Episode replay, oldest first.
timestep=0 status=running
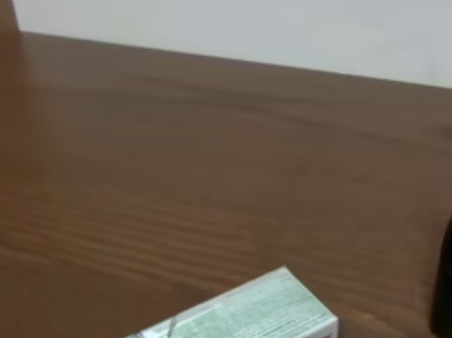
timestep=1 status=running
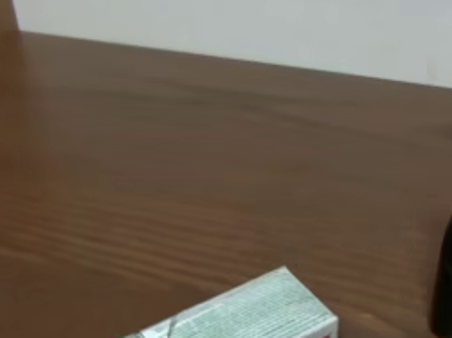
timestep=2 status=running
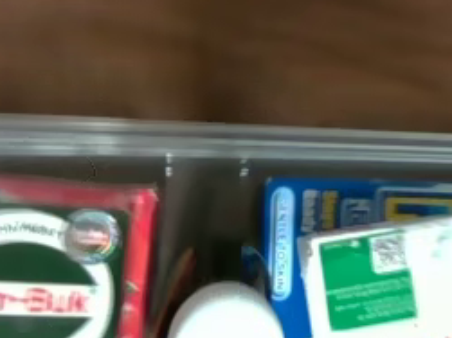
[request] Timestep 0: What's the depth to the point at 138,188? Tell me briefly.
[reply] I'd estimate 18.0 in.
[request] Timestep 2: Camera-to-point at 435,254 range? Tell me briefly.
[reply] About 8.4 in.
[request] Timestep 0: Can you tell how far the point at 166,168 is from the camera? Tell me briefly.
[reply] About 18.9 in from the camera.
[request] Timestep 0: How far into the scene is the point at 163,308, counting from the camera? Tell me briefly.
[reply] I'd say 13.6 in.
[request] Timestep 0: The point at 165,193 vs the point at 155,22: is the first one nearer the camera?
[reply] yes
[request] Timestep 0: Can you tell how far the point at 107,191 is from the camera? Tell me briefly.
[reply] 18.0 in.
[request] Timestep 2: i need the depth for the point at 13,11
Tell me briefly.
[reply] About 10.5 in.
